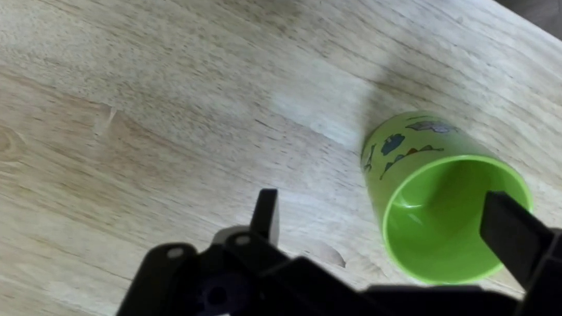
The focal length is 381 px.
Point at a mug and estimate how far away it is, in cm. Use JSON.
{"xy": [444, 224], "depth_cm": 28.1}
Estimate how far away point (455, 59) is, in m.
0.275
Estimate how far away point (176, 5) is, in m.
0.260
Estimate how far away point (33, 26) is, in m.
0.264
